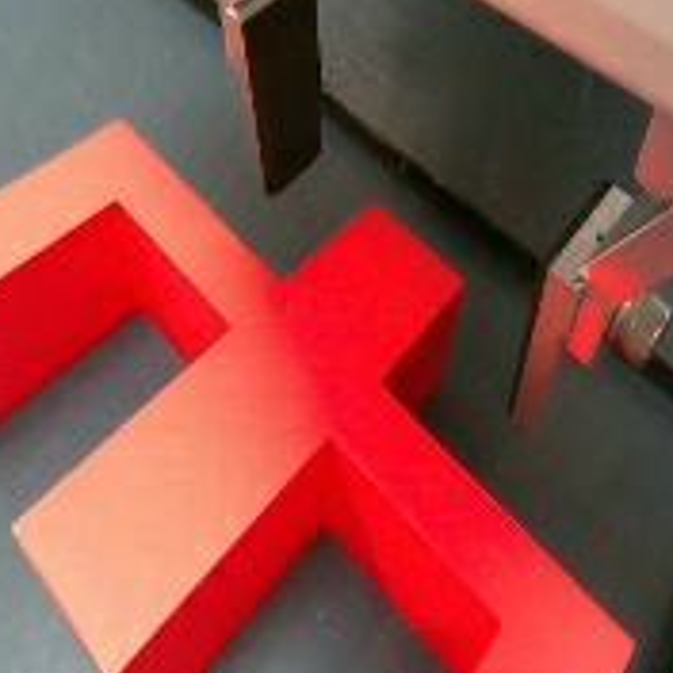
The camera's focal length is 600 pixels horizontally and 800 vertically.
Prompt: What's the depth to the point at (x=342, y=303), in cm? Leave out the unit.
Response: 14

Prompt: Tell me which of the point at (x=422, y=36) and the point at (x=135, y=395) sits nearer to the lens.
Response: point at (x=135, y=395)

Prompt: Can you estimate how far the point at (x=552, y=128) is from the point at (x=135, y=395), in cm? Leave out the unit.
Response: 13

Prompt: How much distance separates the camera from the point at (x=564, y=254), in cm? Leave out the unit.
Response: 11

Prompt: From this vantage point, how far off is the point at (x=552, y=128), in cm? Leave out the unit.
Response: 18

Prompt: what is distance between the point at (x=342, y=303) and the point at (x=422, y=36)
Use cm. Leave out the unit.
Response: 10

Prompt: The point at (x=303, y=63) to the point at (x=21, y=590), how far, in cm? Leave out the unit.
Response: 12

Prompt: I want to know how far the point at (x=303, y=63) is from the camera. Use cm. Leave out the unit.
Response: 17

